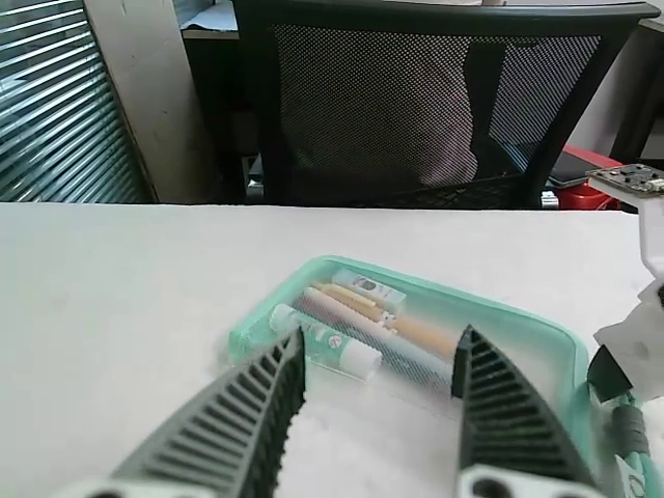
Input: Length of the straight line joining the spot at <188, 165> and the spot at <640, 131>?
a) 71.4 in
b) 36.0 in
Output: a) 71.4 in
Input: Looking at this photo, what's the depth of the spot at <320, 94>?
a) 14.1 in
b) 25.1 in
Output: b) 25.1 in
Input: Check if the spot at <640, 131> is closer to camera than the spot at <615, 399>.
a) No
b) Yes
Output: a) No
